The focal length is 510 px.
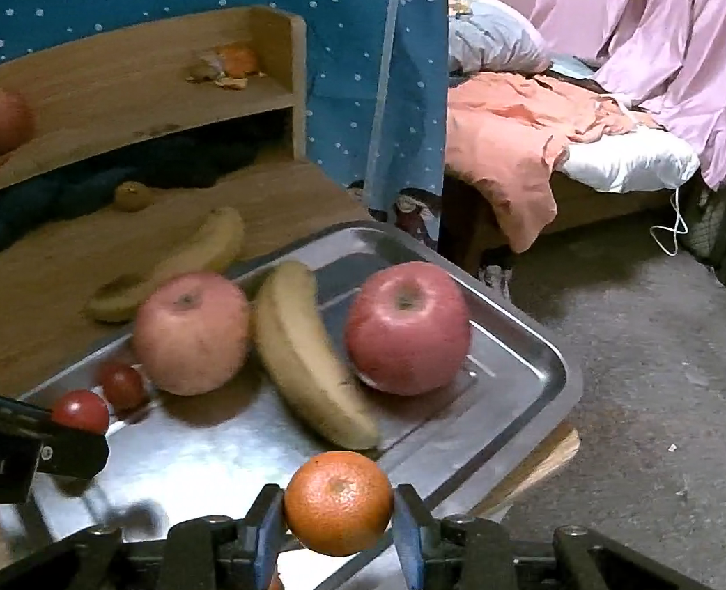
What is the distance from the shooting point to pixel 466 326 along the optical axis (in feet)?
0.845

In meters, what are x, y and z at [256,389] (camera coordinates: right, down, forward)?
(-0.058, 0.050, 0.276)

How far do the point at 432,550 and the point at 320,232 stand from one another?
29.1cm

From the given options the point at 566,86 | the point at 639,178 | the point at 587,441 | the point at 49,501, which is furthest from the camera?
the point at 566,86

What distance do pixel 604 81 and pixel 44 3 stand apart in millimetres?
2102

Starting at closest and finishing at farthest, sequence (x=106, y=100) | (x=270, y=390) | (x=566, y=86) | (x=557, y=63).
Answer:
(x=270, y=390) → (x=106, y=100) → (x=566, y=86) → (x=557, y=63)

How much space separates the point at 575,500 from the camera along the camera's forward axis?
39.73 inches

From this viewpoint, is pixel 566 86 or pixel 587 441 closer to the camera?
pixel 587 441

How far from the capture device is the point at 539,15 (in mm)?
2268

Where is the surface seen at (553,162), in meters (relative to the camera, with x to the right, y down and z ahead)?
(0.479, -0.345, 1.234)

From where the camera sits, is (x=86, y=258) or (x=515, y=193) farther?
(x=515, y=193)

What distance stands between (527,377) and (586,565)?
224mm

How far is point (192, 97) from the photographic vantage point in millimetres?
433

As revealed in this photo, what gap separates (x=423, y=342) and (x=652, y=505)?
42.60 inches

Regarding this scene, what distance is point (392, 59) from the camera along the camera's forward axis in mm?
526

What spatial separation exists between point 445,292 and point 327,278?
10.7 cm

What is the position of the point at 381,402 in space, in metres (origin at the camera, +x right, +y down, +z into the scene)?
(0.010, 0.057, 0.274)

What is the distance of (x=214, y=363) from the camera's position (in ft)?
0.805

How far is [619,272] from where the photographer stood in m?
1.631

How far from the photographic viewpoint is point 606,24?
6.331ft

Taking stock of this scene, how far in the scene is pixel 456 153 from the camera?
48.01 inches

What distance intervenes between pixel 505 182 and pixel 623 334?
2.064 ft

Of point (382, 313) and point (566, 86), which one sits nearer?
point (382, 313)
